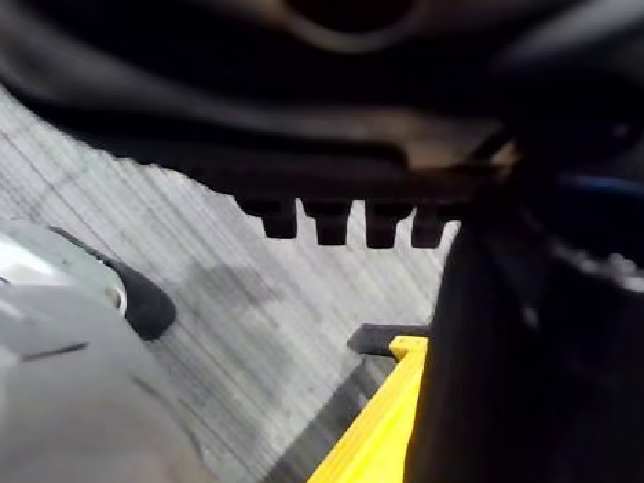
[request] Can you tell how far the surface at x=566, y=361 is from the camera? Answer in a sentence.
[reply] The camera sees the surface at x=566, y=361 at a depth of 4.3 cm.
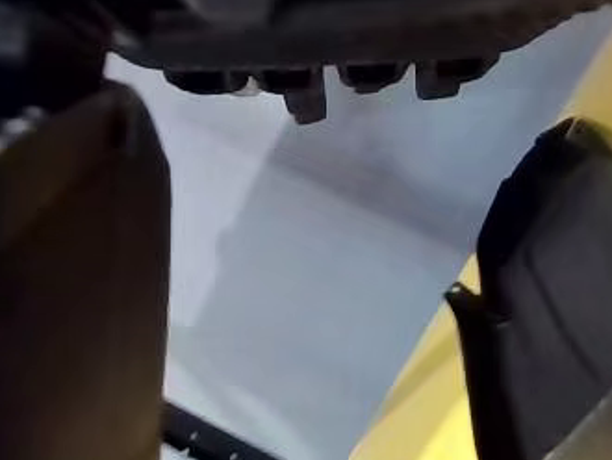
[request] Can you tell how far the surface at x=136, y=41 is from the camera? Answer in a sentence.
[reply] The camera sees the surface at x=136, y=41 at a depth of 6.4 cm.
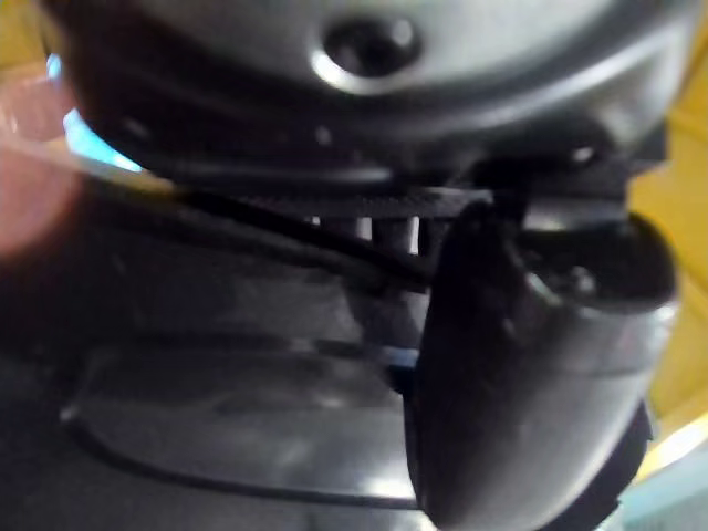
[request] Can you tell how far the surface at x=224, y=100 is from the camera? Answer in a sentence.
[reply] The camera sees the surface at x=224, y=100 at a depth of 4.8 cm.
